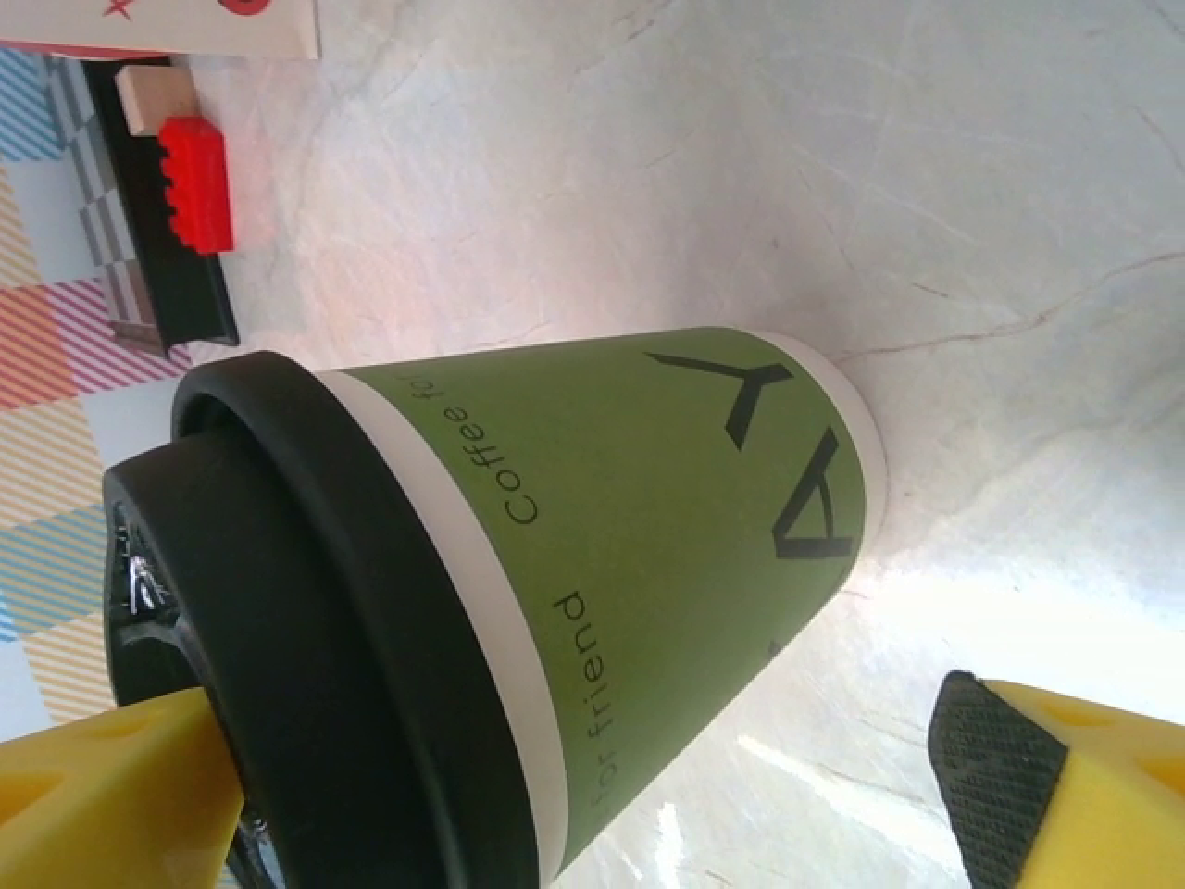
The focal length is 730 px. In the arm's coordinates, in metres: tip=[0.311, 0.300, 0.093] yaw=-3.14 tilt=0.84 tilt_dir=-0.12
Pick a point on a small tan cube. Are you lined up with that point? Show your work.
Small tan cube: at (158, 93)
Spot straight below the gripper: (757, 616)
Offset right in the picture: about -0.408 m
Offset up in the picture: about 0.107 m
Picture right, in the arm's axes = (cos(yaw), sin(yaw)) = (cos(-3.14), sin(-3.14)) = (-1.000, -0.002)
Picture up, in the arm's axes = (-sin(yaw), cos(yaw)) = (0.002, -1.000)
Move = offset right * picture right + offset up * picture up = -0.408 * (-1.000, -0.002) + 0.107 * (0.002, -1.000) = (0.408, -0.106) m
New position = tip + move = (0.311, 0.300) + (0.408, -0.106) = (0.719, 0.194) m
Length of the move = sqrt(0.408^2 + (-0.106)^2) = 0.422 m
Lined up (within 0.02 m)? 0.422 >= 0.02, so no
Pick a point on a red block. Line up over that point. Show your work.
Red block: at (195, 149)
Spot straight below the gripper: (757, 616)
Offset right in the picture: about -0.383 m
Offset up in the picture: about 0.079 m
Picture right, in the arm's axes = (cos(yaw), sin(yaw)) = (cos(-3.14), sin(-3.14)) = (-1.000, -0.002)
Picture up, in the arm's axes = (-sin(yaw), cos(yaw)) = (0.002, -1.000)
Move = offset right * picture right + offset up * picture up = -0.383 * (-1.000, -0.002) + 0.079 * (0.002, -1.000) = (0.383, -0.078) m
New position = tip + move = (0.311, 0.300) + (0.383, -0.078) = (0.694, 0.222) m
Length of the move = sqrt(0.383^2 + (-0.078)^2) = 0.391 m
Lined up before moving (within 0.02 m)? 0.391 >= 0.02, so no
